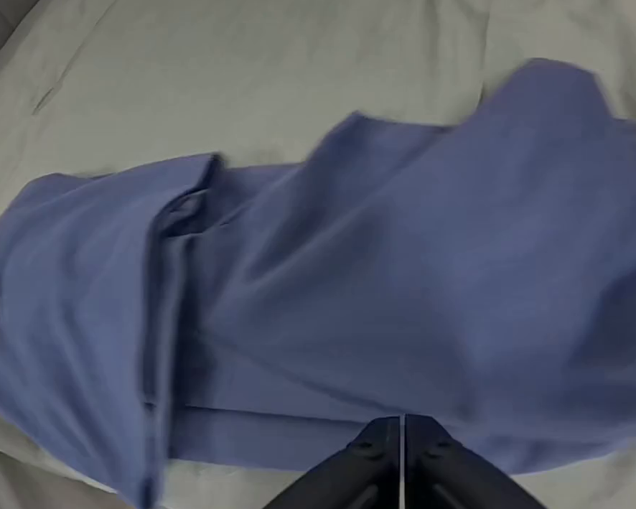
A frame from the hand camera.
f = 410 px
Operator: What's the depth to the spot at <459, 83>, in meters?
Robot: Its depth is about 0.219 meters.
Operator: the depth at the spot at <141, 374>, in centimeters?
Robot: The spot at <141, 374> sits about 20.7 centimeters away.
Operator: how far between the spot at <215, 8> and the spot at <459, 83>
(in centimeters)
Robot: ~26.8 centimeters
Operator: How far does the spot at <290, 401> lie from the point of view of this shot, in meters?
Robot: Close to 0.172 meters.
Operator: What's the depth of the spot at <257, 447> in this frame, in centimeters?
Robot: 17.4 centimeters.
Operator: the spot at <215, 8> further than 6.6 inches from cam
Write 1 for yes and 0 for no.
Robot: 1
